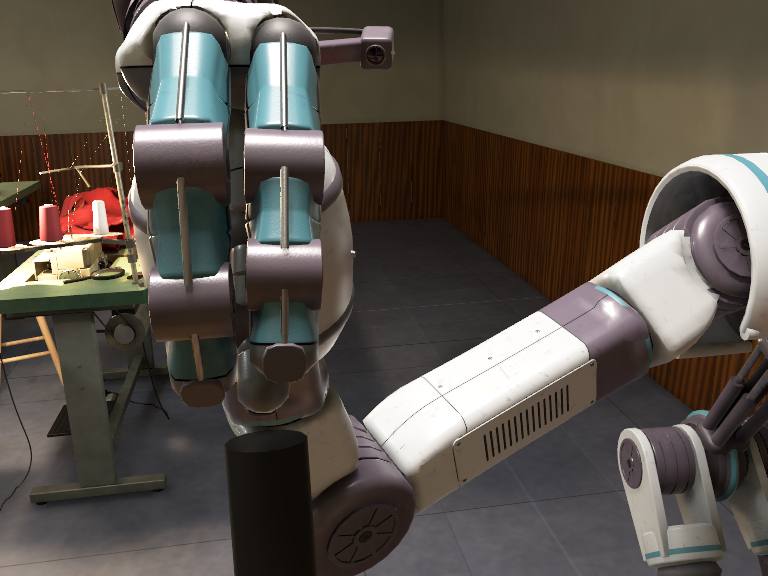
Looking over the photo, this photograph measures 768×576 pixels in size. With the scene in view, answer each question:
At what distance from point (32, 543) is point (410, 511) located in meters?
2.107

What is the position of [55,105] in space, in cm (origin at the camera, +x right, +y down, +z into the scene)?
(-282.0, -156.7, 626.4)

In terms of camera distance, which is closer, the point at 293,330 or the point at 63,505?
the point at 293,330

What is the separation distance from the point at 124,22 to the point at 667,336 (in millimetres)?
579

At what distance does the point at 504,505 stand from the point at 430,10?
5.236m

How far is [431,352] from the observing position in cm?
377.8

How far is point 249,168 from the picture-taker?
0.195 meters

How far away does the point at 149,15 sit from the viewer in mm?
237

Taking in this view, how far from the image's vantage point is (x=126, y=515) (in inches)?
96.40

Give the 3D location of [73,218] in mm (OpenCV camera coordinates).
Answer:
(-1215, -272, 2856)

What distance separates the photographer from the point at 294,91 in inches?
8.54

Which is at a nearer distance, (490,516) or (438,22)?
(490,516)

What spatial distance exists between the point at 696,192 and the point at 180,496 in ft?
7.113

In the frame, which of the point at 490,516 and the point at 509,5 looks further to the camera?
the point at 509,5

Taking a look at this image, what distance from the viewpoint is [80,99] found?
20.619ft

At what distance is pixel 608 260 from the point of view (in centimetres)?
374.4

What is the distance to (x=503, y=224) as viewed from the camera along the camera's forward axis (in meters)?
5.337

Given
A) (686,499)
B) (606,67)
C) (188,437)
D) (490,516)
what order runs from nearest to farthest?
(686,499) → (490,516) → (188,437) → (606,67)

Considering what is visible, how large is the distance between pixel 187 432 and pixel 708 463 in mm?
2298

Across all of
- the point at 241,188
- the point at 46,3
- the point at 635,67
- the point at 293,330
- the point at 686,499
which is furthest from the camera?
the point at 46,3

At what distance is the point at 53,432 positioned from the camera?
2712 mm

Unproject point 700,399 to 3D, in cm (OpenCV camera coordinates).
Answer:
(131.1, 46.2, 302.3)

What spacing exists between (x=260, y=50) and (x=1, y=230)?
7.601 ft
